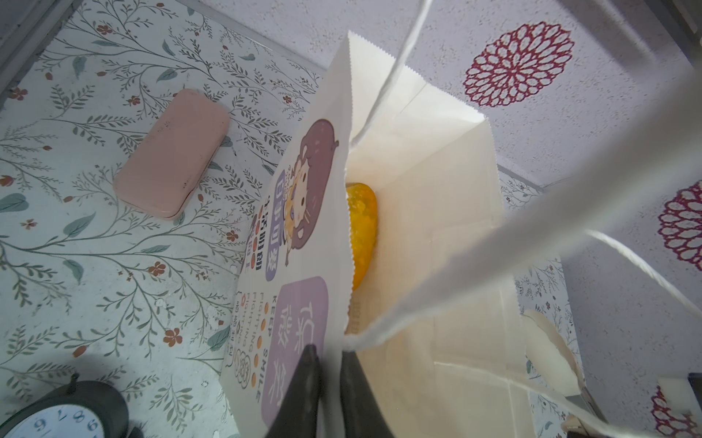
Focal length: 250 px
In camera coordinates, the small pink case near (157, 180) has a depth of 290 mm.
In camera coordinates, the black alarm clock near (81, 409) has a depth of 212 mm.
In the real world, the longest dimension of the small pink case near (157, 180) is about 164 mm.
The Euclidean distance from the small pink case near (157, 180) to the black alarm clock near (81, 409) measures 213 mm.
